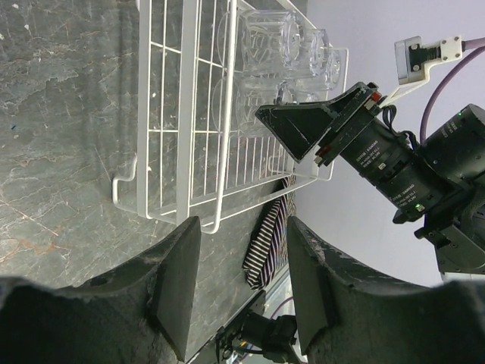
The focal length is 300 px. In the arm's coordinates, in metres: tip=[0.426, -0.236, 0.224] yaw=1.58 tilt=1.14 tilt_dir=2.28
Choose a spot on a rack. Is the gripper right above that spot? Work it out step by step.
Rack: at (189, 152)
Spot straight below the gripper: (34, 174)
Offset right in the image: about 0.075 m
Offset up in the image: about 0.016 m
Image right, in the arm's axes = (cos(yaw), sin(yaw)) = (cos(1.58), sin(1.58)) = (-0.009, 1.000)
Image up, in the arm's axes = (-sin(yaw), cos(yaw)) = (-1.000, -0.009)
Move = offset right * image right + offset up * image up = 0.075 * (-0.009, 1.000) + 0.016 * (-1.000, -0.009) = (-0.017, 0.075) m
Goal = tip + move = (0.426, -0.236) + (-0.017, 0.075) = (0.409, -0.161) m
Length of the move = sqrt((-0.017)^2 + 0.075^2) = 0.077 m
Lined up (within 0.02 m)? 0.077 >= 0.02, so no
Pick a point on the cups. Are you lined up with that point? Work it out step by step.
Cups: at (265, 45)
Spot straight below the gripper: (34, 174)
Offset right in the image: about 0.219 m
Offset up in the image: about 0.125 m
Image right, in the arm's axes = (cos(yaw), sin(yaw)) = (cos(1.58), sin(1.58)) = (-0.009, 1.000)
Image up, in the arm's axes = (-sin(yaw), cos(yaw)) = (-1.000, -0.009)
Move = offset right * image right + offset up * image up = 0.219 * (-0.009, 1.000) + 0.125 * (-1.000, -0.009) = (-0.127, 0.218) m
Goal = tip + move = (0.426, -0.236) + (-0.127, 0.218) = (0.299, -0.018) m
Length of the move = sqrt((-0.127)^2 + 0.218^2) = 0.252 m
Lined up (within 0.02 m)? 0.252 >= 0.02, so no
